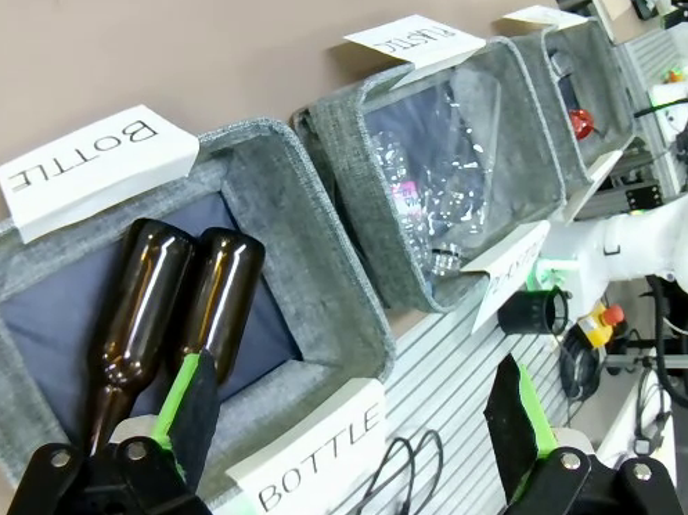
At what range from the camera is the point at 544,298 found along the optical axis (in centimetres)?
78.5

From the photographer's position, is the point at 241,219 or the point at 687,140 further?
the point at 687,140

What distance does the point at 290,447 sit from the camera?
325mm

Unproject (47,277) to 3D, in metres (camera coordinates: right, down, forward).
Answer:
(-0.215, 0.014, 0.320)

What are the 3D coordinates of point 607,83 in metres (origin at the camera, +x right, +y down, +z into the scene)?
(0.445, -0.294, 0.732)

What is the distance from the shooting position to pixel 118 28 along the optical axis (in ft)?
1.197

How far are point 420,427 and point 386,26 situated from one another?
53.4cm

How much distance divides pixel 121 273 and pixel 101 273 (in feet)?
0.102

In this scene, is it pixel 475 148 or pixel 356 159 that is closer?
pixel 356 159

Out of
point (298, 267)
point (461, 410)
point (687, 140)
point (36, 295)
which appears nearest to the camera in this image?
point (36, 295)

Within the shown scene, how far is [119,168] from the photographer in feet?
0.958

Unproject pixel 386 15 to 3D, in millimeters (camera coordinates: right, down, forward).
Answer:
(54, -293, 557)

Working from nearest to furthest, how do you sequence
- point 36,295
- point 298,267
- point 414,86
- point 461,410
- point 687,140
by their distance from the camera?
1. point 36,295
2. point 298,267
3. point 414,86
4. point 461,410
5. point 687,140

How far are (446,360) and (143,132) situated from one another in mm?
561

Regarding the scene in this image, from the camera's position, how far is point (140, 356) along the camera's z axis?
0.315 m

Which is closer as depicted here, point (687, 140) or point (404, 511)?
point (404, 511)

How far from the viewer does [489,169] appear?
23.98 inches

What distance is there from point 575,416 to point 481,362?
13.58 inches

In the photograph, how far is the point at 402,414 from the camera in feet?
2.197

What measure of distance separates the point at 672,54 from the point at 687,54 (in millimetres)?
274

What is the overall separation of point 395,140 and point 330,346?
0.234 meters

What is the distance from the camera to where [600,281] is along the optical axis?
83.7cm

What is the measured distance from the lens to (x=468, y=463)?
746 millimetres
